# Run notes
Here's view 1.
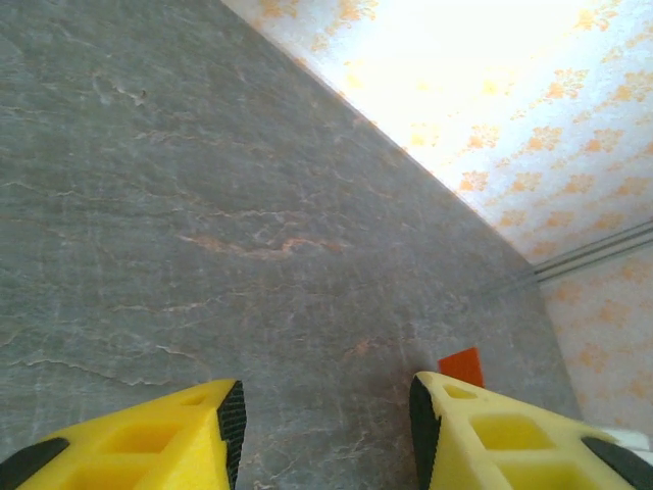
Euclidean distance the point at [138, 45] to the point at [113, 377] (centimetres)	26.8
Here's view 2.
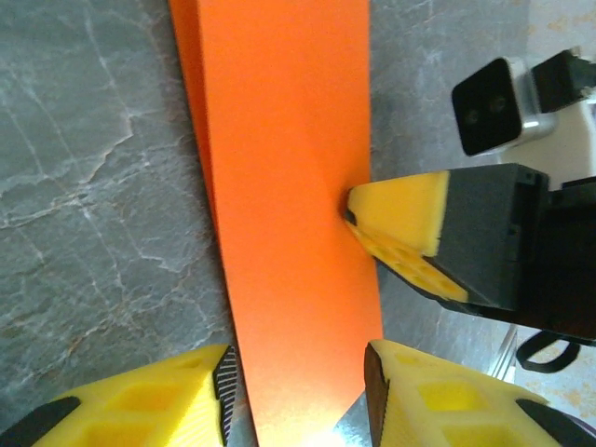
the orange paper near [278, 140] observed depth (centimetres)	12.3
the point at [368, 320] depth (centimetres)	18.5
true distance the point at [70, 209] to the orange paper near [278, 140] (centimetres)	6.7
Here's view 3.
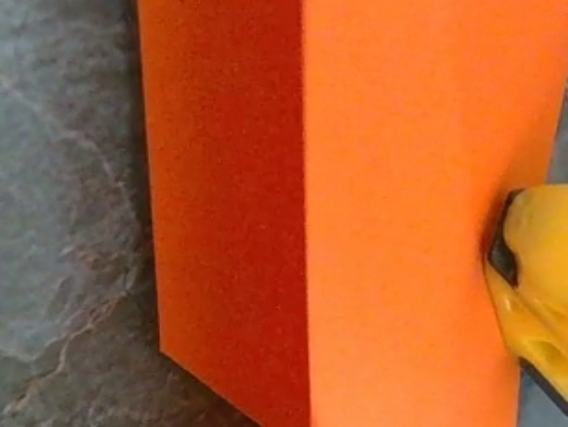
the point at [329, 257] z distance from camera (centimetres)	9.0
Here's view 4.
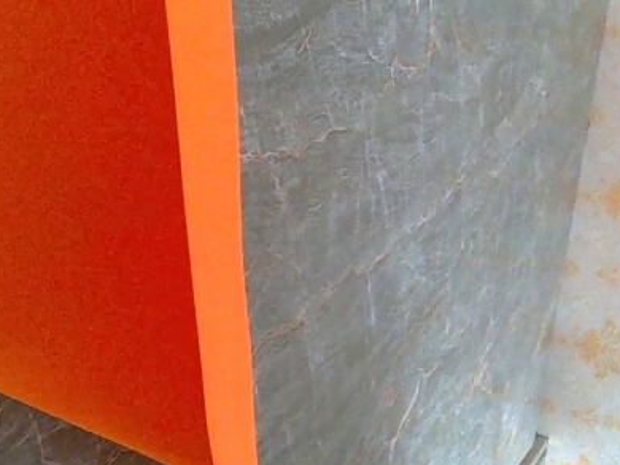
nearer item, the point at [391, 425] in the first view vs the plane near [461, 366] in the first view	point at [391, 425] in the first view
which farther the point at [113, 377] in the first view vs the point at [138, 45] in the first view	point at [138, 45] in the first view
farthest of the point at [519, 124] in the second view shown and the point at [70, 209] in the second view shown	point at [519, 124] in the second view shown
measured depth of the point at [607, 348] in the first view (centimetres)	76.0
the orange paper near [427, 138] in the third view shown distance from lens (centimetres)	10.2
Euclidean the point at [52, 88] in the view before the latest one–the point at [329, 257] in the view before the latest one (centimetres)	3.8
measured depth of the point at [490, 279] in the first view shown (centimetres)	65.4
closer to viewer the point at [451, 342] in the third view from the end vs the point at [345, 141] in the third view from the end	point at [345, 141] in the third view from the end
